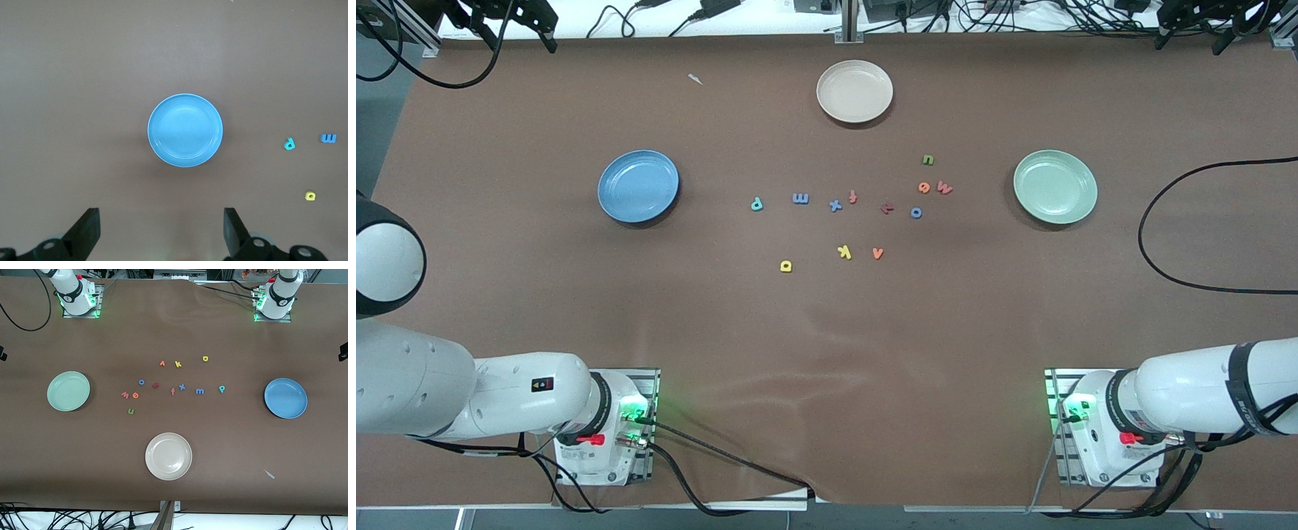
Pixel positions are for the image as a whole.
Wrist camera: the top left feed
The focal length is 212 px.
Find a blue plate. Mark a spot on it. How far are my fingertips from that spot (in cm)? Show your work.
Where the fingertips would meet: at (162, 212), depth ≈ 16.4 cm
Blue plate: at (184, 131), depth ≈ 56.7 cm
Forward = object depth - fingertip depth = 56.7 - 16.4 = 40.3 cm
Right of the fingertips ≈ 3.6 cm
Down from the fingertips ≈ -6.6 cm
Total distance = √(forward² + right² + down²) = √(40.3² + 3.6² + (-6.6)²) = 41.0 cm
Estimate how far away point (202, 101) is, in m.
0.540
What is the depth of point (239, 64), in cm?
53.8
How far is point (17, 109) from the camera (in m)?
0.571
